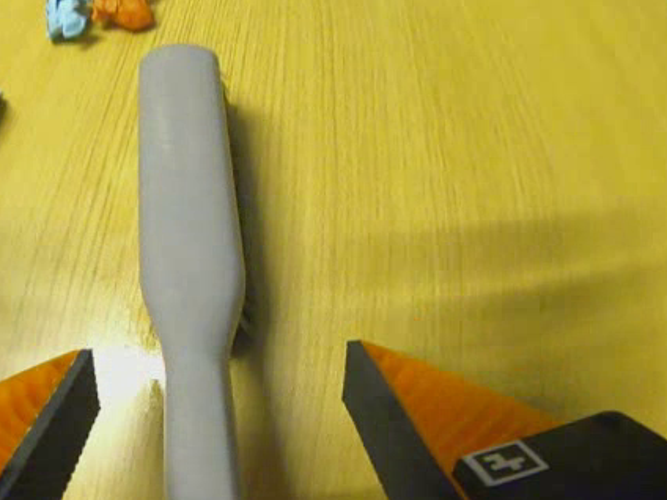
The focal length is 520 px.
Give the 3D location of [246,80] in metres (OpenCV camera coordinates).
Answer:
(-0.049, -0.111, 0.273)

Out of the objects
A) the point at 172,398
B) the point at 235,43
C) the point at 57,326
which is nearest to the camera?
the point at 172,398

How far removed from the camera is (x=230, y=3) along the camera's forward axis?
299 millimetres

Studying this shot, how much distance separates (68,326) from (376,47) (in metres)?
0.255

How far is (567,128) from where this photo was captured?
28.5cm

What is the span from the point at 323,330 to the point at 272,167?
9.7cm

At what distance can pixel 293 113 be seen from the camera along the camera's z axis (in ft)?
0.874

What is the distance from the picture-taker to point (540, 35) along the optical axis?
1.051ft

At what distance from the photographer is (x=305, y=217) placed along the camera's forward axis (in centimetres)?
24.2

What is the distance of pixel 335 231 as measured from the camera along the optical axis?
0.241m

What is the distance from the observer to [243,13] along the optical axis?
0.974ft

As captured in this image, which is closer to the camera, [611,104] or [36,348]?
[36,348]

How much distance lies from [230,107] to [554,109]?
8.05 inches

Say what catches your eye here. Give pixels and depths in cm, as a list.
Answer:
- yellow desk (463, 117): 27.9 cm
- trash (129, 5): 26.8 cm
- small broom (189, 195): 17.9 cm

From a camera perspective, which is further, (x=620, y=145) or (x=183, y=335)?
(x=620, y=145)

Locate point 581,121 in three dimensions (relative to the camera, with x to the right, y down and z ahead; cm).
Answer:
(16.5, -8.2, 29.0)

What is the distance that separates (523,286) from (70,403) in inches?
8.06

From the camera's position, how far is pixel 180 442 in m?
0.139
